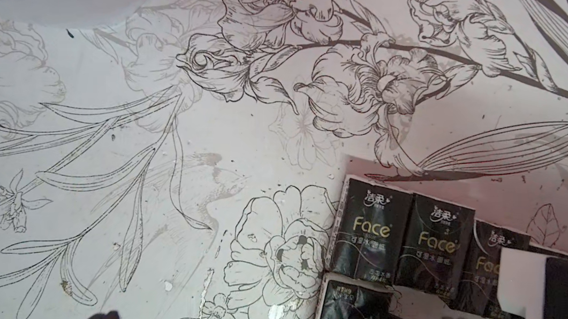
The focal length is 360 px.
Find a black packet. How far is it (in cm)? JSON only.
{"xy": [439, 227], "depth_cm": 25.0}
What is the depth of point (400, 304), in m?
0.249
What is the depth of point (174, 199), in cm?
25.1
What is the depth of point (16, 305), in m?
0.240
